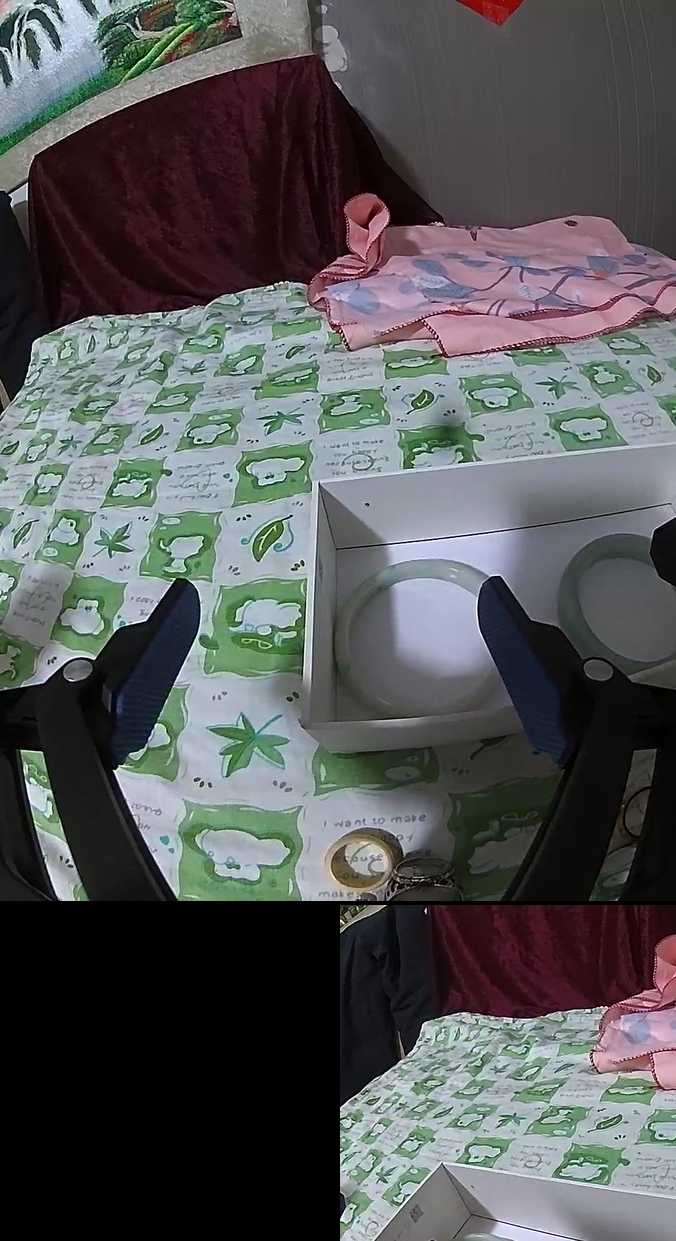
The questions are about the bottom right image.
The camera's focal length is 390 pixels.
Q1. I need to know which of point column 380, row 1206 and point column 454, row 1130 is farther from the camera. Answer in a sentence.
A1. In terms of distance to the camera, between point column 380, row 1206 and point column 454, row 1130 the larger belongs to point column 454, row 1130.

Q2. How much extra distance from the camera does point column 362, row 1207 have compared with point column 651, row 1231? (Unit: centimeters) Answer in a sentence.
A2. Point column 362, row 1207 is farther from the camera than point column 651, row 1231 by 14.6 cm.

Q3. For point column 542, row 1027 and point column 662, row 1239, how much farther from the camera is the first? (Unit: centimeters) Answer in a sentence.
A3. How much farther point column 542, row 1027 is than point column 662, row 1239 from the camera: 37.4 cm.

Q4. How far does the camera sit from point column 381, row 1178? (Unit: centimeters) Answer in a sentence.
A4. The distance between the camera and point column 381, row 1178 comes out to 33.3 cm.

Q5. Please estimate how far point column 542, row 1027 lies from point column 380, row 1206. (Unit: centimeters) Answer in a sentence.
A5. The vector from point column 542, row 1027 to point column 380, row 1206 has a length of 32.4 cm.

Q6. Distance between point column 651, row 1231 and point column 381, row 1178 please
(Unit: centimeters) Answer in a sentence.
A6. distance from point column 651, row 1231 to point column 381, row 1178 is roughly 25.4 cm

